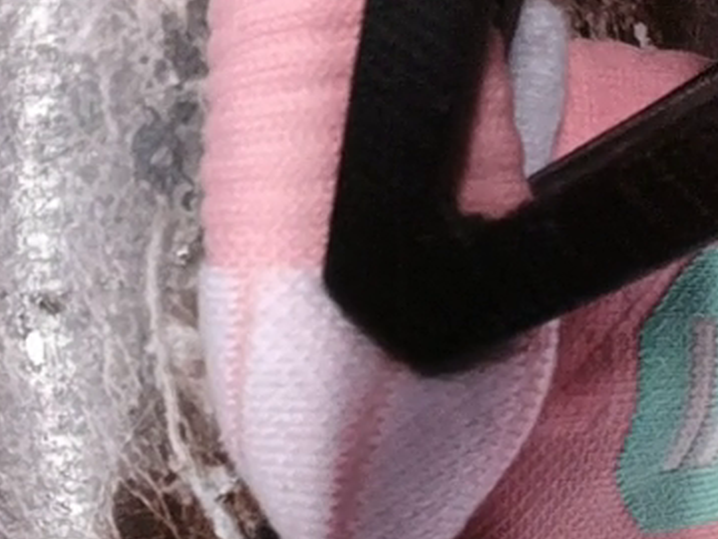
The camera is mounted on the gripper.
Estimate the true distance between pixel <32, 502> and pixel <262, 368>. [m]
0.055 meters

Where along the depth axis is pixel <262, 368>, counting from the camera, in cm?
6.5 centimeters

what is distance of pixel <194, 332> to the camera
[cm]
9.4 centimeters

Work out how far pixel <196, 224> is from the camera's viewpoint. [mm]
93 millimeters

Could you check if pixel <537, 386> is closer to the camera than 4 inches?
Yes

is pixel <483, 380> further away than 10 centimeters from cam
No

